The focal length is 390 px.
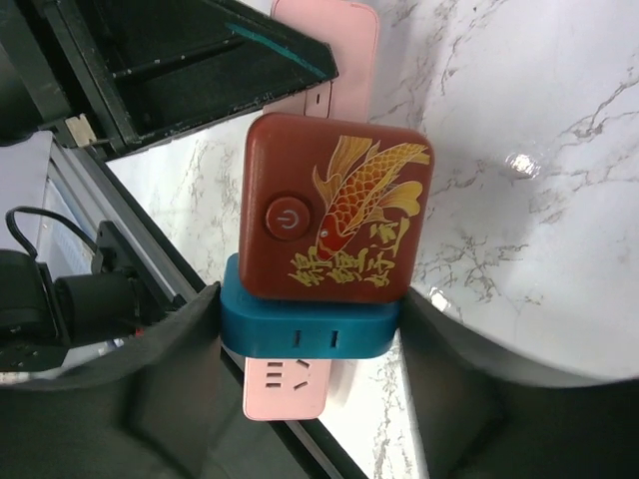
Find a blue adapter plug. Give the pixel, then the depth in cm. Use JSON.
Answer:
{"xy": [310, 331], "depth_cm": 12.2}

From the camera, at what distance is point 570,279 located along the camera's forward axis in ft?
0.481

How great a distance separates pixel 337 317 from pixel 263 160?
0.174 ft

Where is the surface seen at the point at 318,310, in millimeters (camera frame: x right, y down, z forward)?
(0, 22, 124)

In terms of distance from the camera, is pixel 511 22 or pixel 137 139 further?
pixel 511 22

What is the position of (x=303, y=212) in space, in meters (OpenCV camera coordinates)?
(-0.004, -0.008, 0.110)

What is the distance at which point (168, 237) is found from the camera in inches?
13.47

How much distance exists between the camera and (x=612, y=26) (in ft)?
0.443

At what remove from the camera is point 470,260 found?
0.171 metres

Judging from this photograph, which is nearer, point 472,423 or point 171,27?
point 472,423

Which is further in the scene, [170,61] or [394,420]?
[394,420]

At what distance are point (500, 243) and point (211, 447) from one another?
0.874 ft

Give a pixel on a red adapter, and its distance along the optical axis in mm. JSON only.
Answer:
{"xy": [334, 205], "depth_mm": 112}

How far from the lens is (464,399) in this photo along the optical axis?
0.079 m

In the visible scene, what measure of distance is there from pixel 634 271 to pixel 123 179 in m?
0.412

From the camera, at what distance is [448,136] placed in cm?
17.5

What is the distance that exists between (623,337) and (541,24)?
0.121 meters

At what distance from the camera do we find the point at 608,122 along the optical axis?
0.137 metres

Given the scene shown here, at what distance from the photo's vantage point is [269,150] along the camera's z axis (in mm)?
106
